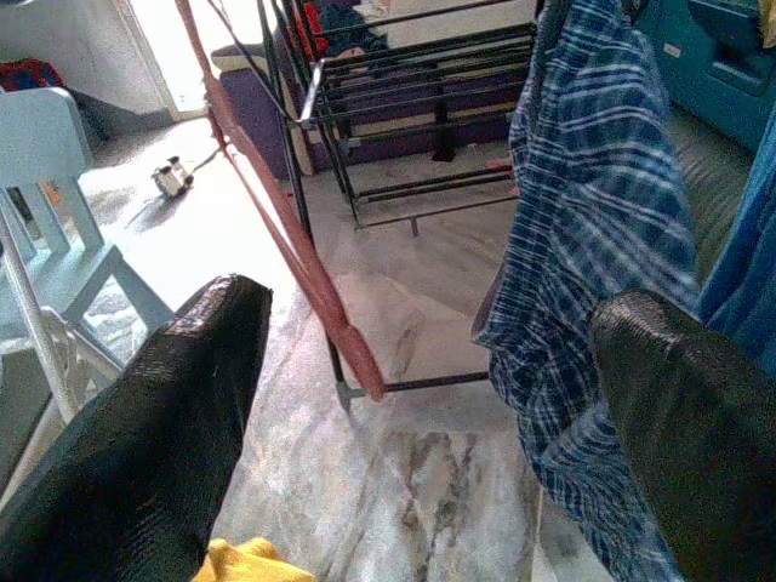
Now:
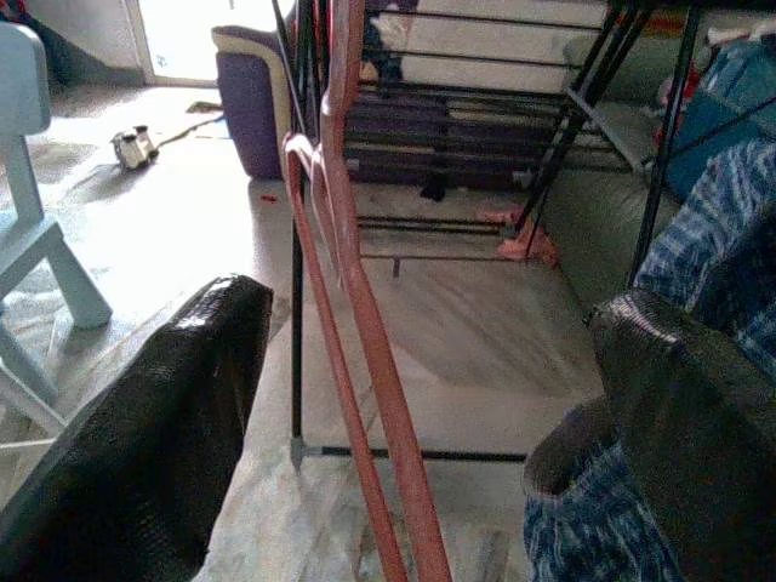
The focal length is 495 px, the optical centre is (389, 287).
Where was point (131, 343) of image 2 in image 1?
hidden
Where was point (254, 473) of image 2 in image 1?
[311, 420]
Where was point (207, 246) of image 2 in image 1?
[246, 246]
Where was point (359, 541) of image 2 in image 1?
[409, 459]
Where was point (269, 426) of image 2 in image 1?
[320, 381]
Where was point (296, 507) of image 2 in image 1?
[350, 441]
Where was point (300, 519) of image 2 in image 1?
[355, 450]
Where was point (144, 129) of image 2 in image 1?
[177, 159]
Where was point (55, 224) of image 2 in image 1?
[113, 247]
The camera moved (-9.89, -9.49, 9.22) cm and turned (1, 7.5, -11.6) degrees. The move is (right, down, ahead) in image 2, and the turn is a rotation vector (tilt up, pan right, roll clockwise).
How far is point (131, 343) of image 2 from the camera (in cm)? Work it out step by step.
Same point in image 1: hidden, so can't triangulate
Depth by eye ≈ 110.3 cm
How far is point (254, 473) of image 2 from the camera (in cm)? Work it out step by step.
Same point in image 1: (311, 420)
Lens distortion: small
Corrected for the turn = (311, 420) rotated by (-1, -7.5, 11.6) degrees = (215, 408)
Shift in y = 408 − 473 = -65 px
Pixels from centre = 408 − 287 = 121 px
Depth = (focal length × move down − pixels from centre × move ahead) / shift = (495 × (-9.49) − 121 × 9.22) / (-65) = (-4697.55 − 1115.62) / (-65) = -5813.17 / (-65) = 89.4 cm
